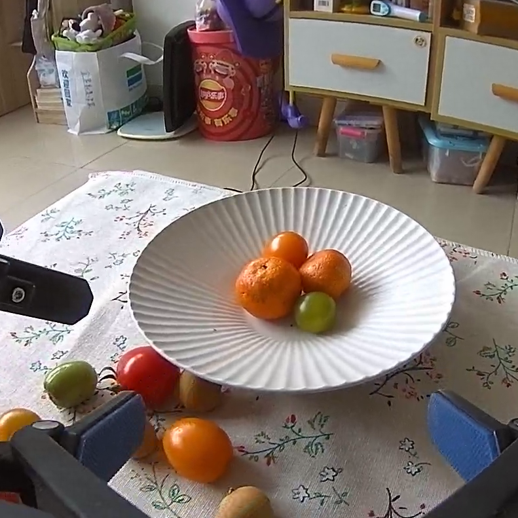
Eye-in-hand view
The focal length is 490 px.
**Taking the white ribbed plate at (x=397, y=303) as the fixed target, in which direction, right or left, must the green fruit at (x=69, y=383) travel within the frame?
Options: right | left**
right

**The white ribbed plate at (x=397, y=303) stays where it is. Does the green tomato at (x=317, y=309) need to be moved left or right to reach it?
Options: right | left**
right

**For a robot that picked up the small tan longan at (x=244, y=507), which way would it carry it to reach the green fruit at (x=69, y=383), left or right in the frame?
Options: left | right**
left

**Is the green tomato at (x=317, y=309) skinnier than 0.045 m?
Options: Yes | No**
Yes

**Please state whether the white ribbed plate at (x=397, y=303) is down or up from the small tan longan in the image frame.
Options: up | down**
up

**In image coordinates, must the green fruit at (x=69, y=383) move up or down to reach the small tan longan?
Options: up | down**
down

